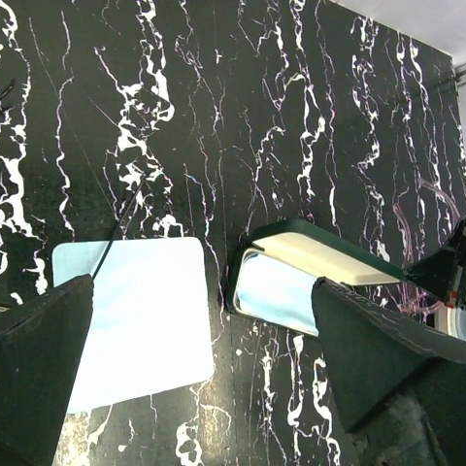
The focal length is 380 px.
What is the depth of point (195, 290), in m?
0.36
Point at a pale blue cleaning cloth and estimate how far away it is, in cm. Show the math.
Location: (148, 347)
Edges: (128, 241), (141, 396)
Size in pixels = sqrt((141 - 128)**2 + (396 - 241)**2) = 156 px
Real size ~ 13.4 cm
Depth = focal length * real size / size in pixels = 380 * 13.4 / 156 = 32.6 cm
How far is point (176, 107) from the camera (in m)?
0.38
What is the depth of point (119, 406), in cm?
31.5
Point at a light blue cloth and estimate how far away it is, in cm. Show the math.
Location: (275, 290)
Edges: (272, 322), (291, 266)
Size in pixels = sqrt((291 - 272)**2 + (322 - 266)**2) = 59 px
Real size ~ 6.2 cm
Depth = focal length * real size / size in pixels = 380 * 6.2 / 59 = 39.9 cm
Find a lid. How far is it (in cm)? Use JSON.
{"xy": [298, 243], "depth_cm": 35.1}
